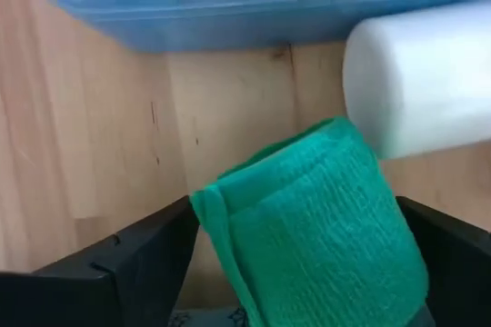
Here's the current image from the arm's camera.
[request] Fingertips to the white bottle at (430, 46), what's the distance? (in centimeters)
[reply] Looks like 6.6 centimeters.
